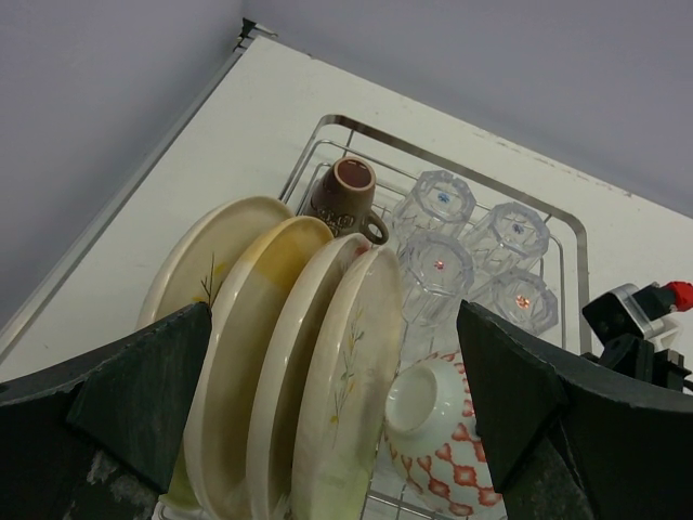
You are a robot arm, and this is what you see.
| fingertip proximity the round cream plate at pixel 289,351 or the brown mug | the round cream plate |
